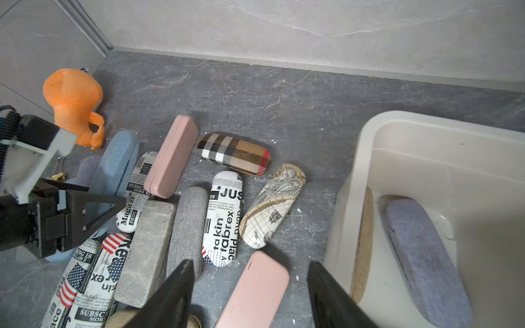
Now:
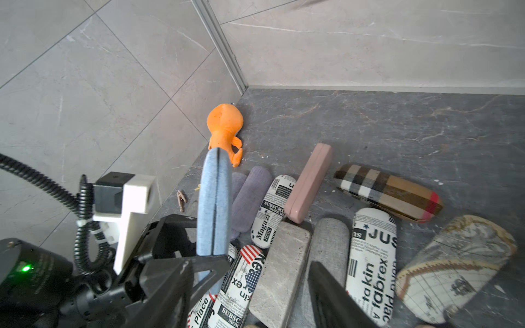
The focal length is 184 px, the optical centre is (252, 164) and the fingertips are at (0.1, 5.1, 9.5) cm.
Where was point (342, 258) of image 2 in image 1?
[200, 220]
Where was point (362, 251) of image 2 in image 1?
[214, 210]
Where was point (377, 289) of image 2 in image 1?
[224, 237]
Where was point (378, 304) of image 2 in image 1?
[225, 249]
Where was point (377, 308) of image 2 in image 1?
[224, 252]
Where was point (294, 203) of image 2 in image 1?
[153, 179]
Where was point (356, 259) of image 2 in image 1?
[210, 218]
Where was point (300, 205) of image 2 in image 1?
[159, 181]
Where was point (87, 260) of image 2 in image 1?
out of view
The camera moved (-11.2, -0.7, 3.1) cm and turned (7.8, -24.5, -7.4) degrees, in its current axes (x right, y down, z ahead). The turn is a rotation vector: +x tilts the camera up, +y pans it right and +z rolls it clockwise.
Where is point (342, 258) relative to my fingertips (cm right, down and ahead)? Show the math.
In image 1: (200, 220)
Lens distortion: small
Corrected for the turn = (200, 220) rotated by (-7.8, 24.5, 7.4) degrees = (271, 244)
Shift in x = 271 - 342 = -71 px
Pixels from centre = 271 - 252 = 19 px
Depth = (focal length · move right - pixels from centre · move ahead) / shift = (184 · (-11.2) - 19 · 3.1) / (-71) = (-2060.8 - 58.9) / (-71) = -2119.7 / (-71) = 29.9 cm
Right of the camera ≈ 14.6 cm
Down from the camera ≈ 14.4 cm
From the fingertips = (right, down, depth) - fingertips = (14.6, 14.4, 29.9) - (0.1, 5.1, 9.5) = (14.5, 9.3, 20.4) cm
Between the fingers? no
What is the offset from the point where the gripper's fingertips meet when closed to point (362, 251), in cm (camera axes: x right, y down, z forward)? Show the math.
In image 1: (214, 210)
Lens distortion: small
Corrected for the turn = (214, 210) rotated by (-7.8, 24.5, 7.4) degrees = (286, 237)
Shift in x = 286 - 362 = -76 px
Pixels from centre = 286 - 252 = 34 px
Depth = (focal length · move right - pixels from centre · move ahead) / shift = (184 · (-11.2) - 34 · 3.1) / (-76) = (-2060.8 - 105.4) / (-76) = -2166.2 / (-76) = 28.5 cm
Right of the camera ≈ 17.1 cm
Down from the camera ≈ 12.6 cm
From the fingertips = (right, down, depth) - fingertips = (17.1, 12.6, 28.5) - (0.1, 5.1, 9.5) = (17.0, 7.5, 19.0) cm
Between the fingers? no
